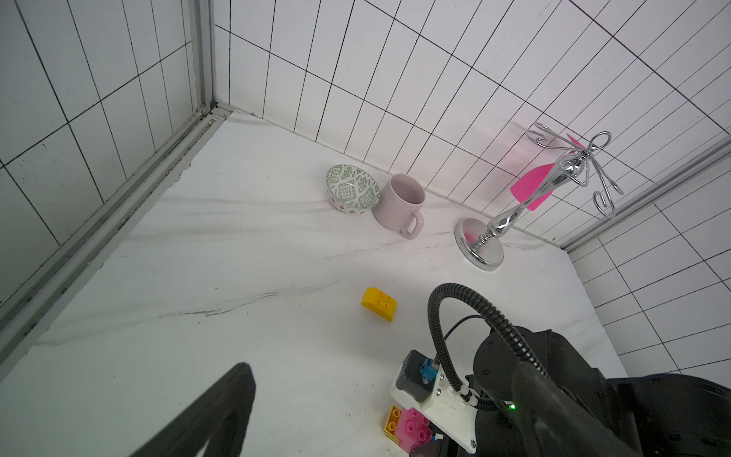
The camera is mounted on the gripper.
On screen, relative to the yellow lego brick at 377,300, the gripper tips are lower.
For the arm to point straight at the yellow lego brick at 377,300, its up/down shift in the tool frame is 0.22 metres down.
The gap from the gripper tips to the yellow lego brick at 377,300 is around 0.36 metres.
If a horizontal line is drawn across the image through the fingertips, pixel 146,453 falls below it.
